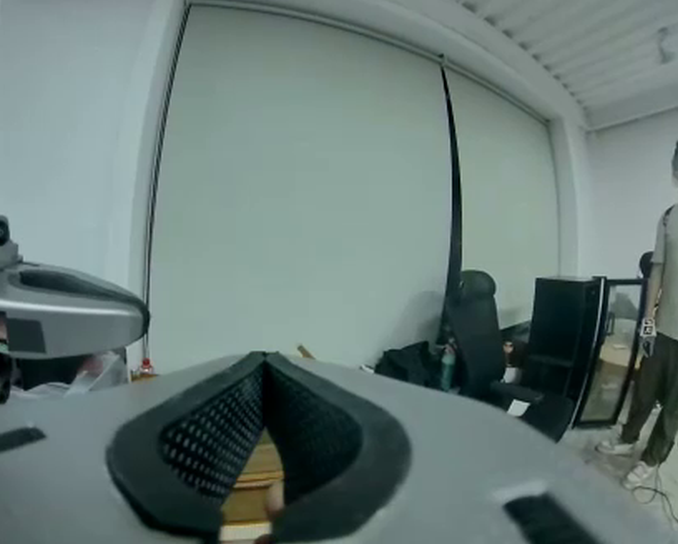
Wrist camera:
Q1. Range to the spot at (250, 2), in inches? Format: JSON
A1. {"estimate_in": 34.1}

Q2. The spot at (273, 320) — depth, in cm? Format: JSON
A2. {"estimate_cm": 116.8}

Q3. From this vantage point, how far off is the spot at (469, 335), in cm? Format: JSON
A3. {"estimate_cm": 136.1}

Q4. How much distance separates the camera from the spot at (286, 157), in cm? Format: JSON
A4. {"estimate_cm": 110.4}

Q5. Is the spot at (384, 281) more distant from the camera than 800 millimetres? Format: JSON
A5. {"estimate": true}

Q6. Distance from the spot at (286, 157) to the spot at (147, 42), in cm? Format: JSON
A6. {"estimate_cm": 85.5}

